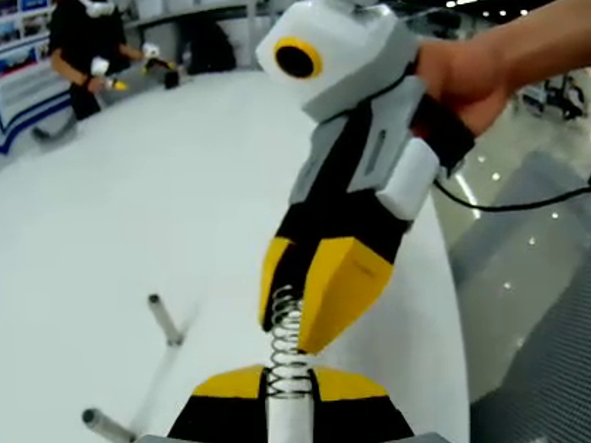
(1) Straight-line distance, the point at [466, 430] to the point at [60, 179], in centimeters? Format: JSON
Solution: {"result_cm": 77.7}
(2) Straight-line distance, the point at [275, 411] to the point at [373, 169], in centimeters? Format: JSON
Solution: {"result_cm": 17.6}
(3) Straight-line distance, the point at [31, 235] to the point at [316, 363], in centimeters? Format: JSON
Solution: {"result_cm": 46.9}
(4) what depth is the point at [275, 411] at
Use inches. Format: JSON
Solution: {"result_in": 7.3}
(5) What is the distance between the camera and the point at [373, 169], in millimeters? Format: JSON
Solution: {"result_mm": 124}
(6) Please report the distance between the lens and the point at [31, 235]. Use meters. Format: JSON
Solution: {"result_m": 0.348}
